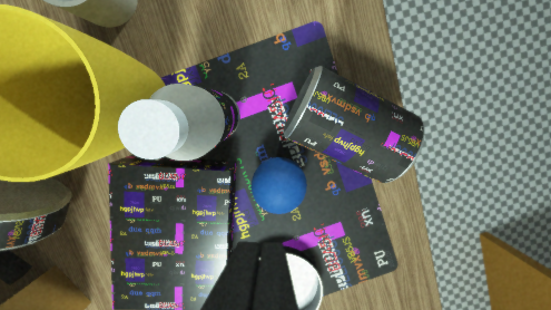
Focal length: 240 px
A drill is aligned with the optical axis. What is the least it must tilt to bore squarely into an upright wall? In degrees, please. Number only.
78
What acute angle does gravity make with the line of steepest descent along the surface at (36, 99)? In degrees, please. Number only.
5
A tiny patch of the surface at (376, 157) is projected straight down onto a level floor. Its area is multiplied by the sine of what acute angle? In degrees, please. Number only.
64
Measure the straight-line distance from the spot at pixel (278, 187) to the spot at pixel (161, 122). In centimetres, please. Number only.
12.5
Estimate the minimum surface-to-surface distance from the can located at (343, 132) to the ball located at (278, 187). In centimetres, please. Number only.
1.9
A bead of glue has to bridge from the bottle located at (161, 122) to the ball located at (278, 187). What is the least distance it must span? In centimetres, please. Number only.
4.3
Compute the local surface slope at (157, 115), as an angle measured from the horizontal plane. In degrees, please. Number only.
0
